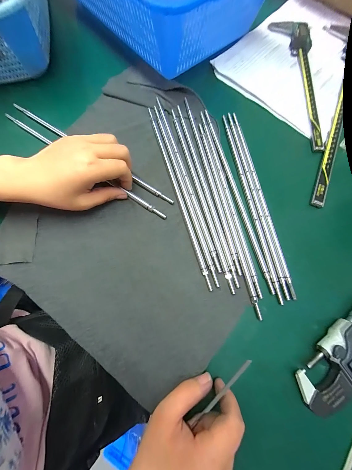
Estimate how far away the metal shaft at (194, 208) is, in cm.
26.3
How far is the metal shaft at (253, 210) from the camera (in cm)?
25.5
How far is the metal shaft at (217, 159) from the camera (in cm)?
25.0
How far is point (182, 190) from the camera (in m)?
0.255
